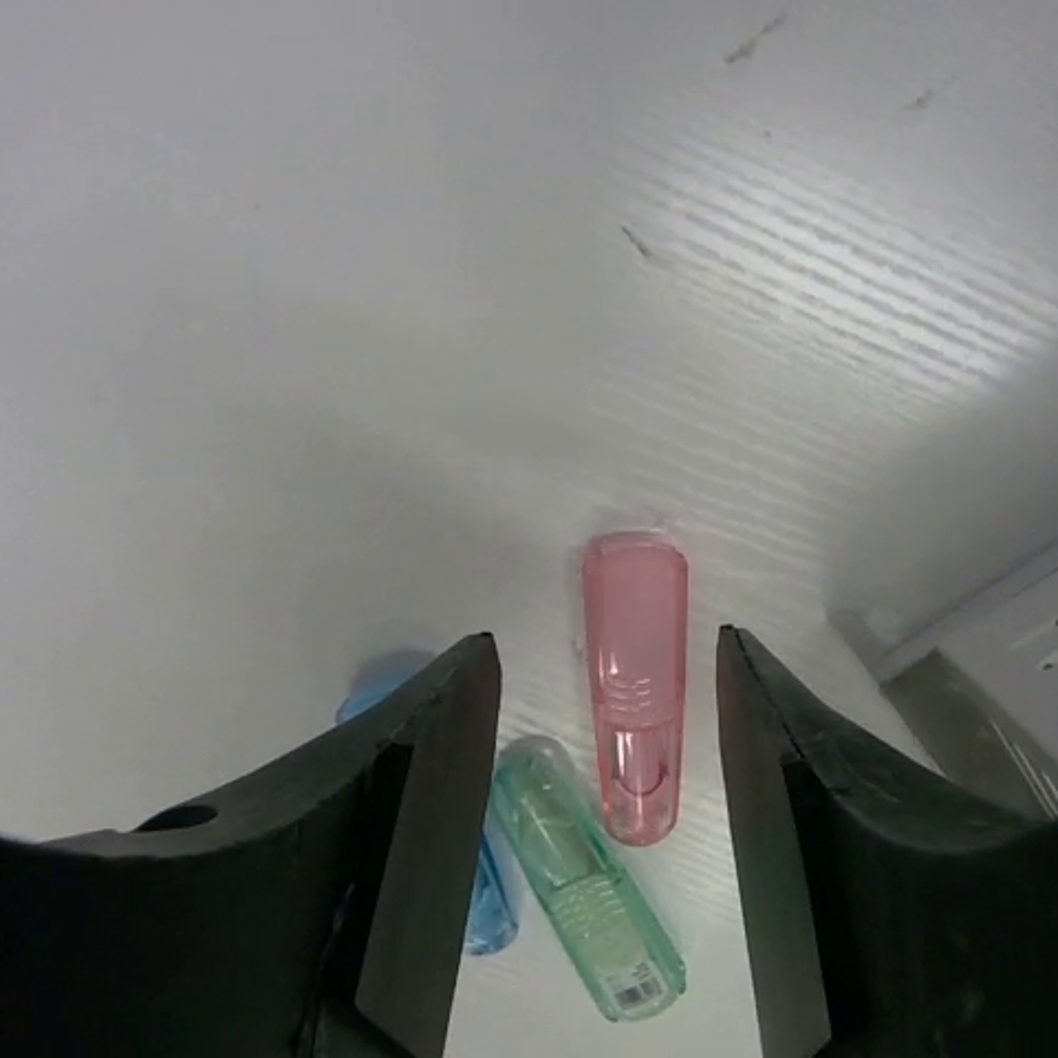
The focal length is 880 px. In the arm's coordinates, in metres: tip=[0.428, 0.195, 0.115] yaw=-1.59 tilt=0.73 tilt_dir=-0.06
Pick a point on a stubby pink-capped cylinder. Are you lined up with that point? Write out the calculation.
Stubby pink-capped cylinder: at (635, 571)
Where the gripper would land if lowered vertically: (606, 562)
Error right in the picture ≈ 0.007 m
Error up in the picture ≈ -0.003 m
Picture right, in the arm's axes = (cos(yaw), sin(yaw)) = (cos(-1.59), sin(-1.59)) = (-0.019, -1.000)
Picture up, in the arm's axes = (-sin(yaw), cos(yaw)) = (1.000, -0.019)
Move = error right × picture right + error up × picture up = 0.007 × (-0.019, -1.000) + (-0.003) × (1.000, -0.019) = (-0.003, -0.007) m
Target = tip + move = (0.428, 0.195) + (-0.003, -0.007) = (0.425, 0.188) m
Distance to move = √((-0.003)² + (-0.007)²) = 0.008 m
Lined up (within 0.02 m)? 0.008 < 0.02, so yes
